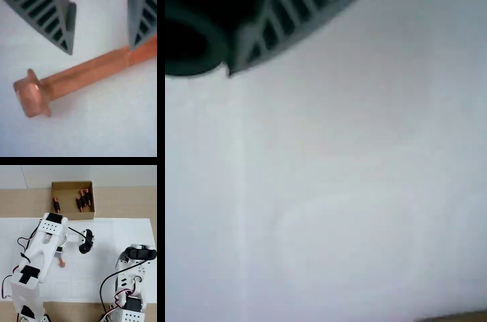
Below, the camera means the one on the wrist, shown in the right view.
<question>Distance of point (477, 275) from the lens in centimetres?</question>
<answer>Approx. 24.3 cm.</answer>
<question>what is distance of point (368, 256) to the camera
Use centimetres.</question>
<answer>Approx. 23.7 cm.</answer>
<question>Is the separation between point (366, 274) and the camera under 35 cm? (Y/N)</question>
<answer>Y.</answer>
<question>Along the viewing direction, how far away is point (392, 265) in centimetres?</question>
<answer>Approx. 24.1 cm.</answer>
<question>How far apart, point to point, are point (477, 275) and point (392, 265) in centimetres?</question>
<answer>Approx. 6.4 cm.</answer>
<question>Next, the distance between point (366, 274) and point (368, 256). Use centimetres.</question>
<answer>Approx. 1.4 cm.</answer>
